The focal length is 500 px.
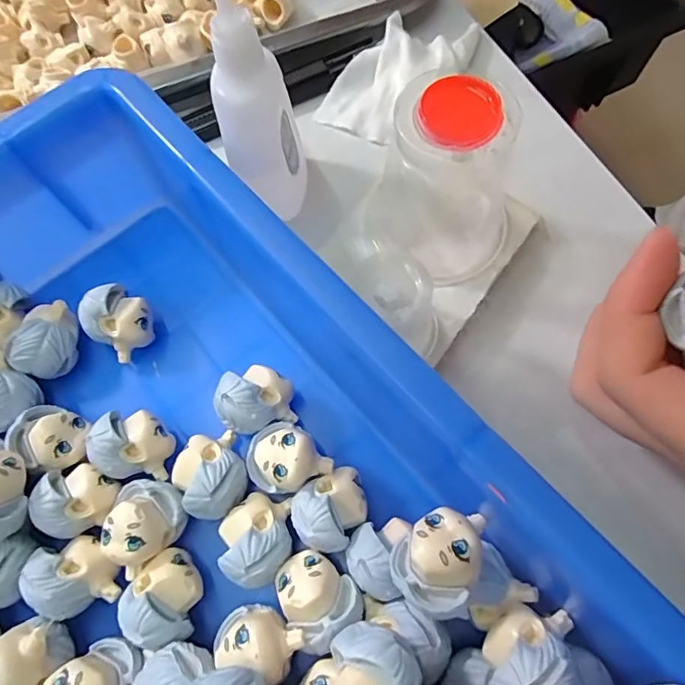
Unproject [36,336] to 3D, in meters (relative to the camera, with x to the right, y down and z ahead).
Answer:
(-0.113, -0.002, 0.183)

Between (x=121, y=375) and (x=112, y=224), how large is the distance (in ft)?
0.234

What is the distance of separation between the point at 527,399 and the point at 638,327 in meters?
0.066

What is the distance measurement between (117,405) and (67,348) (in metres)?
0.028

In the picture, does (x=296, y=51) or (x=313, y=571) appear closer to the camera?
(x=313, y=571)

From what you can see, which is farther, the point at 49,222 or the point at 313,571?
the point at 49,222

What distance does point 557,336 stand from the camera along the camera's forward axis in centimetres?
20.2

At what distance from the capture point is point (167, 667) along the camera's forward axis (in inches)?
5.49

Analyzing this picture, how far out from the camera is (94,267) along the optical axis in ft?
0.725

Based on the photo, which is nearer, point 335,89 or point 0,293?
point 0,293

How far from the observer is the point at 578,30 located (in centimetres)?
51.2

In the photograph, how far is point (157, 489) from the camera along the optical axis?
16.6 centimetres

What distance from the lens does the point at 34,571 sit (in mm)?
153

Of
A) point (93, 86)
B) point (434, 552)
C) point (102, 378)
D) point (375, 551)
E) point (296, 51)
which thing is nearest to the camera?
point (434, 552)

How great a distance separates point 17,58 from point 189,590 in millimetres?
274

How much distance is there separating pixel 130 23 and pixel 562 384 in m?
0.276

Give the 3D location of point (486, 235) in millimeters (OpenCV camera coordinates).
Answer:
(60, -45, 208)

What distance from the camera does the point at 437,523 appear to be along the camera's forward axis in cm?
13.6

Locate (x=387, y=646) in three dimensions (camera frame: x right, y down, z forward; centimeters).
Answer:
(1.1, 7.8, 12.7)

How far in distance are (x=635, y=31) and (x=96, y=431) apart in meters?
0.586

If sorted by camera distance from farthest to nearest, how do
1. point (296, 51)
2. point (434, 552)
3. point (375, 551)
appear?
point (296, 51), point (375, 551), point (434, 552)

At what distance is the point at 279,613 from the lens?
15.8 cm

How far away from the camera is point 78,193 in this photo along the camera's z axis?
0.659 feet
